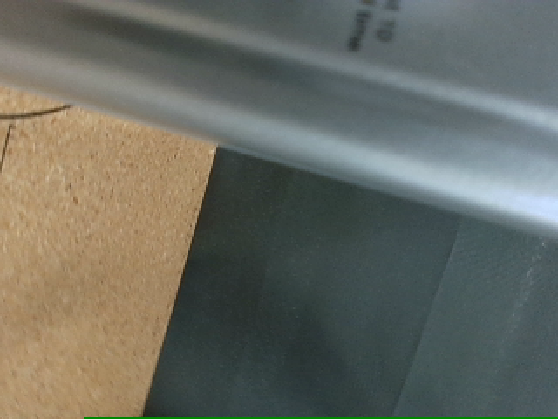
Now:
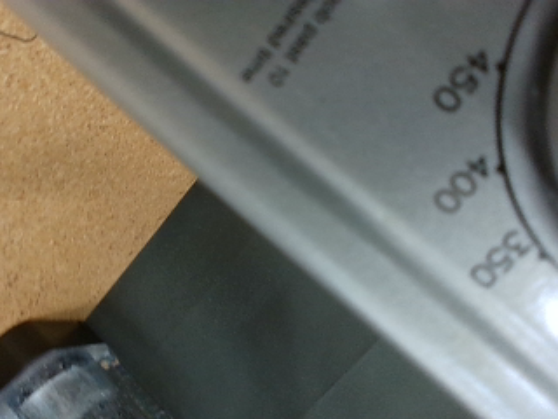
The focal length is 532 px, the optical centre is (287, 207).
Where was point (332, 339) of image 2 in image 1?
[381, 345]
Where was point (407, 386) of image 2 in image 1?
[470, 357]
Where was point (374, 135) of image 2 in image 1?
[504, 44]
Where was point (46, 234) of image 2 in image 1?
[72, 366]
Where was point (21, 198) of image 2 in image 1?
[38, 338]
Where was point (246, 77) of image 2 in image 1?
[353, 45]
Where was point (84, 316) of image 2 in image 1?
out of view
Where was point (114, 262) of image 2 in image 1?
[142, 367]
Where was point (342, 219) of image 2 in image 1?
[505, 138]
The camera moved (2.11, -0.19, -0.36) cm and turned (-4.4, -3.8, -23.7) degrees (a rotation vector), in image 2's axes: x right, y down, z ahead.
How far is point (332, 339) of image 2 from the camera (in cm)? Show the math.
Match in image 1: (381, 345)
Lens distortion: small
With the camera's turn undone = (381, 345) rotated by (4.4, 3.8, 23.7) degrees = (360, 337)
Parallax in x = 360 − 332 = 28 px
Pixels from centre = 360 − 287 = 73 px
Depth = (focal length × move right − pixels from centre × move ahead) / parallax = (532 × 2.11 − 73 × (-0.36)) / 28 = (1122.52 − (-26.28)) / 28 = 1148.8 / 28 = 41.0 cm
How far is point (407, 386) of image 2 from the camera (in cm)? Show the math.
Match in image 1: (470, 357)
Lens distortion: small
With the camera's turn undone = (470, 357) rotated by (4.4, 3.8, 23.7) degrees = (436, 385)
Parallax in x = 436 − 407 = 29 px
Pixels from centre = 436 − 287 = 149 px
Depth = (focal length × move right − pixels from centre × move ahead) / parallax = (532 × 2.11 − 149 × (-0.36)) / 29 = (1122.52 − (-53.64)) / 29 = 1176.16 / 29 = 40.6 cm
